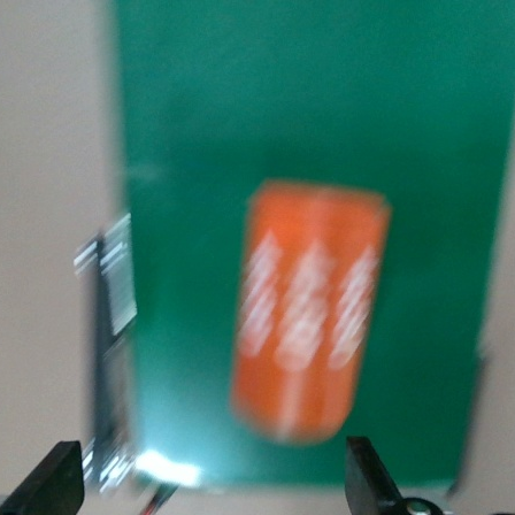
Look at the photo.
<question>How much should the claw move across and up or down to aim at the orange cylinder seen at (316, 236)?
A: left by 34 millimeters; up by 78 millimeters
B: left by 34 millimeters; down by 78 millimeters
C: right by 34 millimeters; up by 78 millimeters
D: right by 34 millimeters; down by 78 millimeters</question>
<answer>C</answer>
